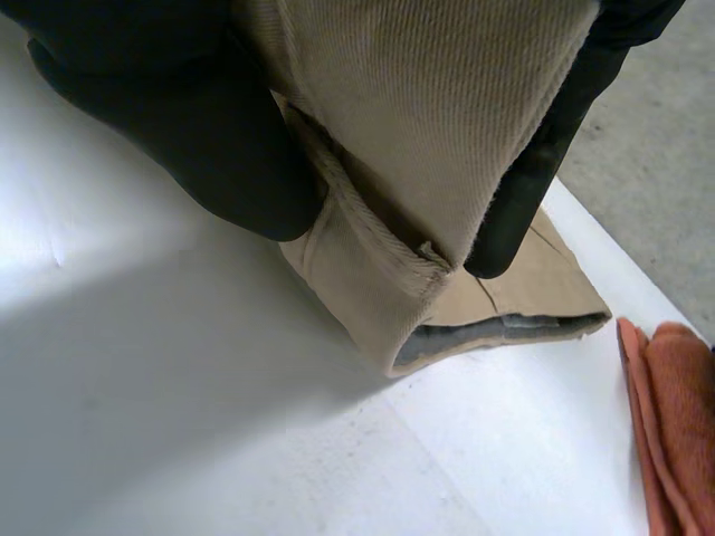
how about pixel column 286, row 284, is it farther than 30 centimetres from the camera No.
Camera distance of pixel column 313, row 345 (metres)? Roughly 0.178 metres.
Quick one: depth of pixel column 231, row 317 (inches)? Roughly 6.5 inches.
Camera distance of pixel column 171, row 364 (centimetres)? Roughly 14.4 centimetres.
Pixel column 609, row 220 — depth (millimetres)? Roughly 603 millimetres.
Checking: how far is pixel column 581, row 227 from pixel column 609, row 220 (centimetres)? Roughly 10.9 centimetres.
